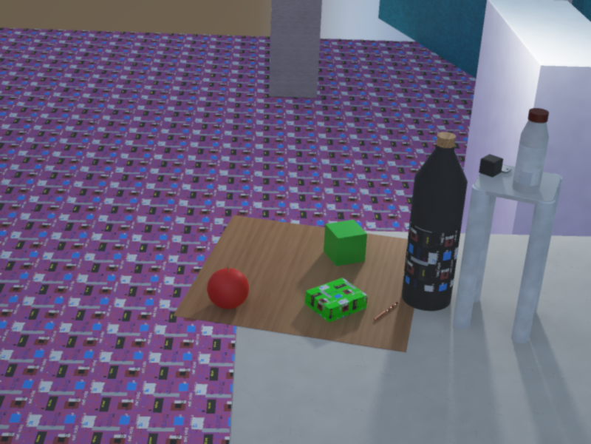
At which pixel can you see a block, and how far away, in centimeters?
(345, 243), 172.6 centimeters

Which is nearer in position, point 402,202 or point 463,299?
point 463,299

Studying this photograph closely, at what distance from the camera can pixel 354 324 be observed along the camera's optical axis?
1.575 metres

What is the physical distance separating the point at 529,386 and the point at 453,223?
290mm

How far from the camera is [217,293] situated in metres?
1.565

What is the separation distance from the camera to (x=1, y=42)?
5780 millimetres

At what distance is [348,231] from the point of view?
1742 mm

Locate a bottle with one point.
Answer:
(531, 152)

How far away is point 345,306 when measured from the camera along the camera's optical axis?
1584 mm

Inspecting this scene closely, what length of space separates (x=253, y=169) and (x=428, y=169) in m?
2.783

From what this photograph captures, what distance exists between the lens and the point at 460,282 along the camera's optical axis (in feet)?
5.063

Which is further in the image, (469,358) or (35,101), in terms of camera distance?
(35,101)

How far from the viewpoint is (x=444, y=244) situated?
1.561 metres

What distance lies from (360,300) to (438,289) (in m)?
0.135

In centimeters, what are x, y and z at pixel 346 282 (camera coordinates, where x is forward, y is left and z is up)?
(164.1, -8.9, -10.6)

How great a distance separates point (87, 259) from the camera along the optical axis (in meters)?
3.496

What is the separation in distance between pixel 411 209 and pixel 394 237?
0.283 m

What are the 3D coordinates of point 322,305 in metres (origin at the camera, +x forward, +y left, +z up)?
(1.579, -0.046, -0.142)

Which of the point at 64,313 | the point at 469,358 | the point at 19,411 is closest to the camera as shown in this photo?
the point at 469,358
